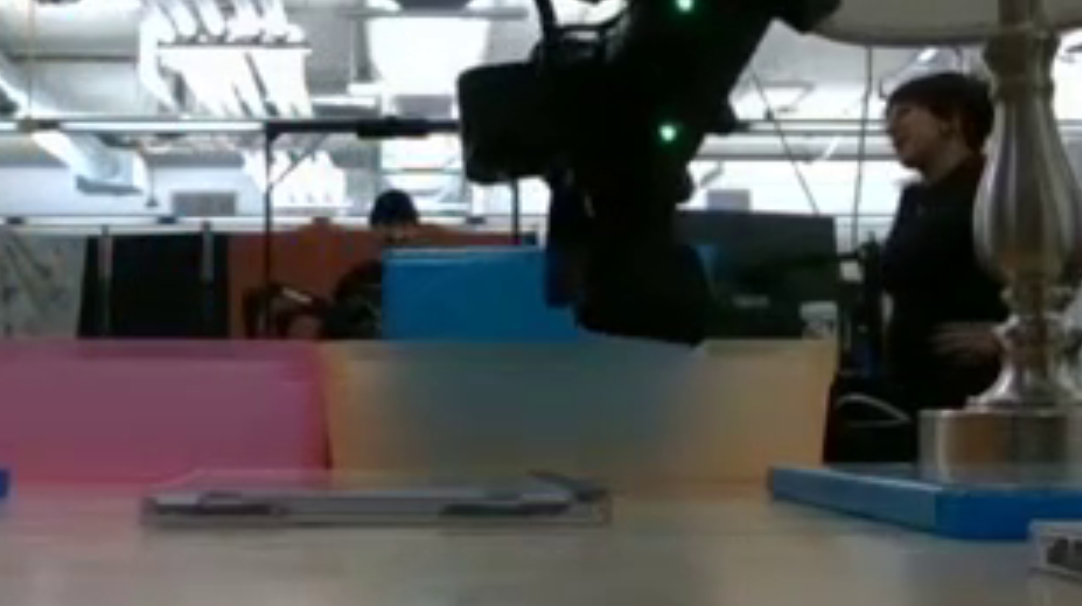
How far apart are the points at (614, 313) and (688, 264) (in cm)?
4.2
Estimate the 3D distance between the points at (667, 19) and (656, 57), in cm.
1.7
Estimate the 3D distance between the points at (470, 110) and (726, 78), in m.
0.108
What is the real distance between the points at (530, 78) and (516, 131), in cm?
3.6
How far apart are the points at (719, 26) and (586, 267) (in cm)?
11.0
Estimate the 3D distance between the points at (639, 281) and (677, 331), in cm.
3.1
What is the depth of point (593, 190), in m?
0.509
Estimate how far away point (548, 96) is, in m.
0.501
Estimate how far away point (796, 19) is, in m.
0.435
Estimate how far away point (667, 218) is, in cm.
52.5
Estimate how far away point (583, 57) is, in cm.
51.3
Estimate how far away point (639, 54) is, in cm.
47.1
